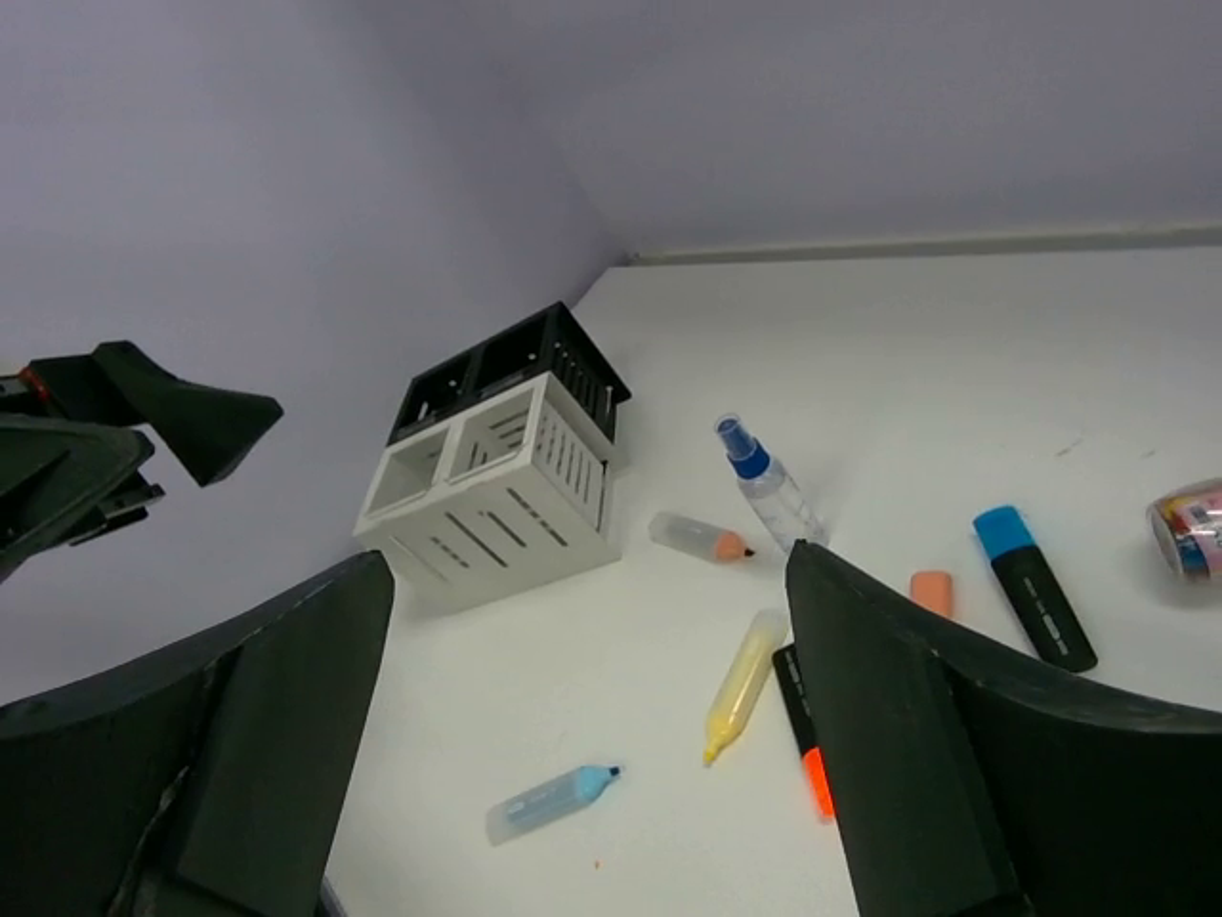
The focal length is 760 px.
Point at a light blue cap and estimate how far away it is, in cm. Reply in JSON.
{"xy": [1003, 533], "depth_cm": 43.1}
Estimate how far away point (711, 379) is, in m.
0.718
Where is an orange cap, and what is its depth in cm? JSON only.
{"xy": [930, 587], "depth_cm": 43.2}
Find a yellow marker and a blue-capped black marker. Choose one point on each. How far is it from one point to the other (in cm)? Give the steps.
Yellow marker: at (732, 707), depth ≈ 45.9 cm
Blue-capped black marker: at (1020, 568), depth ≈ 41.1 cm
Difference in the image plane ≈ 17.7 cm
Depth difference = 45.9 - 41.1 = 4.8 cm
Total distance = √(difference in the image plane² + depth difference²) = √(17.7² + 4.8²) = 18.3 cm
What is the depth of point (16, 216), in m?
0.647
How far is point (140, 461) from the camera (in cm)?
32.7
